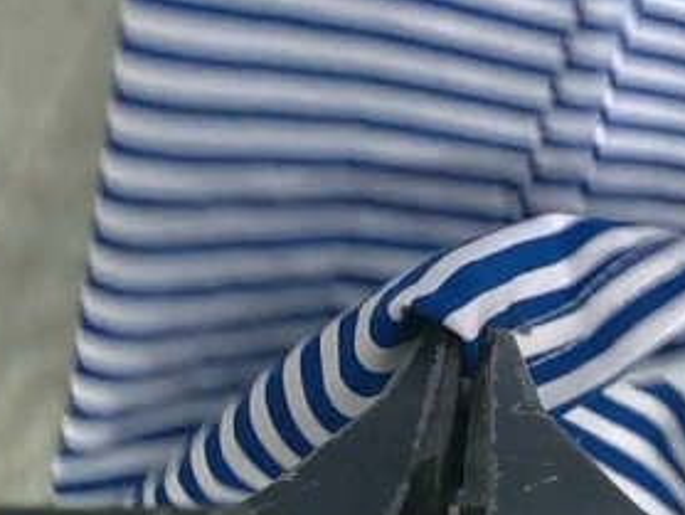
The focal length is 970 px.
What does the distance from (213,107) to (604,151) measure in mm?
103

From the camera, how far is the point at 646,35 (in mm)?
237

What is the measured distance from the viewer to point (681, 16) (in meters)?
0.240

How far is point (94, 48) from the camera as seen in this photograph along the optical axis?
0.631 ft

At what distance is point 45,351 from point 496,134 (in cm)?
11.0

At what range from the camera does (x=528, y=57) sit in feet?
0.744

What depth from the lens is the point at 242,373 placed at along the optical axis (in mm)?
228

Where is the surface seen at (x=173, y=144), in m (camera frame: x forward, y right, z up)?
(0.202, -0.033, 0.023)

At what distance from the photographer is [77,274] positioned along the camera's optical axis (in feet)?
0.686

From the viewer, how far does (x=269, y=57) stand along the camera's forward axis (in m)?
0.203

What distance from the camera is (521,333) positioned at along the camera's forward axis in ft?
0.497

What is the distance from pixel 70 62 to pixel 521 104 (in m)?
0.101

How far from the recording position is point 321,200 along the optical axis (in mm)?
221

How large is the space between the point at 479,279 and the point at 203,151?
0.251 ft

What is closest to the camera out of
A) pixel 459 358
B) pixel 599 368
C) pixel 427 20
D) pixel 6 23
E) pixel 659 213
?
pixel 459 358

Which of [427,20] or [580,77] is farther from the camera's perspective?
[580,77]

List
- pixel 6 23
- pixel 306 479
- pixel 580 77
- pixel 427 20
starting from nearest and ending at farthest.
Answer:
pixel 306 479, pixel 6 23, pixel 427 20, pixel 580 77

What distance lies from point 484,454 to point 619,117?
0.557 ft

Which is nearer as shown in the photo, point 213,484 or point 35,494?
point 213,484

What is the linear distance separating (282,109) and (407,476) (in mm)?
132

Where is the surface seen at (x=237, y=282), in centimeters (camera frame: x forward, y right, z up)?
(22.1, -2.2, -0.5)

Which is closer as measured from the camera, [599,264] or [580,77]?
[599,264]

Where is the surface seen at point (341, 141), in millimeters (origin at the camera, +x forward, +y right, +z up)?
(217, 0, 26)
